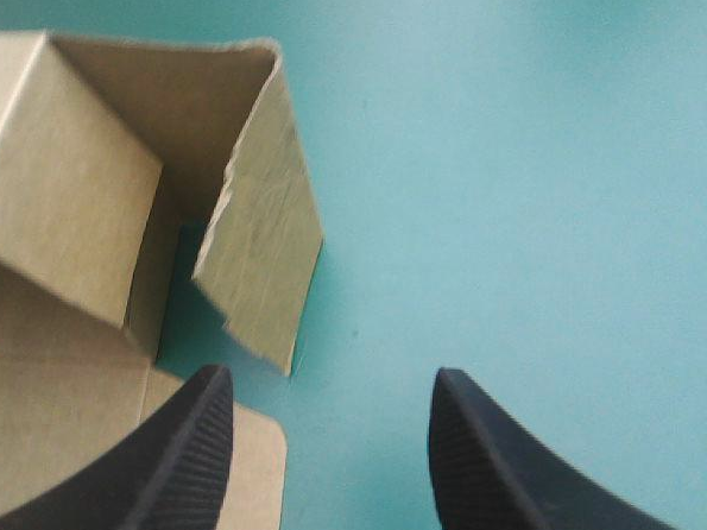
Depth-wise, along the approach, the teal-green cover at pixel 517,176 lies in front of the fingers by 30.2 cm.
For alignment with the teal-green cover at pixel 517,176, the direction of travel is right.
